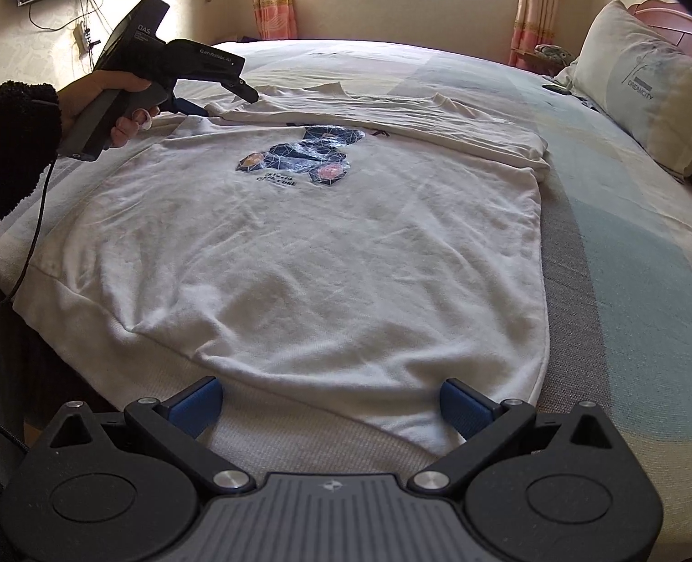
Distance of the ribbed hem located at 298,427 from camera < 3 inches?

no

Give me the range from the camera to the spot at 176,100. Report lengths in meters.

0.34 meters

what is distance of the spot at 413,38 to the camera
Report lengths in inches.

77 inches

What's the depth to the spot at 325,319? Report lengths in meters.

0.17 meters

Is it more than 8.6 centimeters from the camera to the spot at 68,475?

no

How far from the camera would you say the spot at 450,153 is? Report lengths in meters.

0.30 meters

